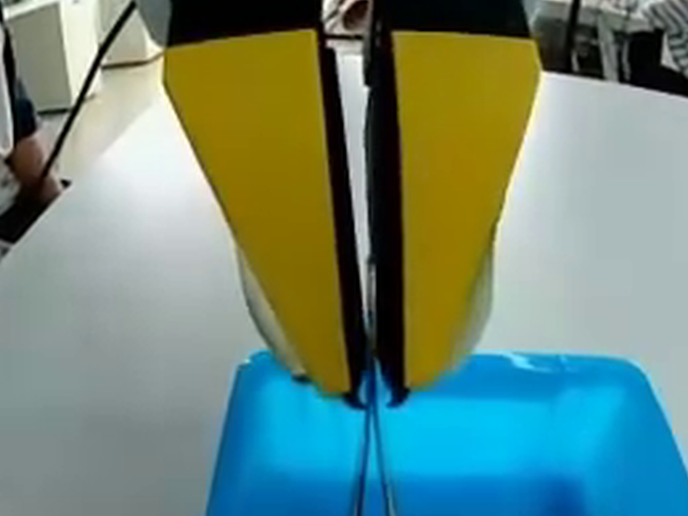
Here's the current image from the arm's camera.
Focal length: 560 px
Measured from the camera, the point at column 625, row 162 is 44 centimeters away.
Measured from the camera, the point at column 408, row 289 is 7 centimeters away.
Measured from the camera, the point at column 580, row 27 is 199 centimeters away.
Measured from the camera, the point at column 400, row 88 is 7 centimeters away.
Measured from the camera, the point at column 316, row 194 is 7 centimeters away.
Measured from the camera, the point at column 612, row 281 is 28 centimeters away.
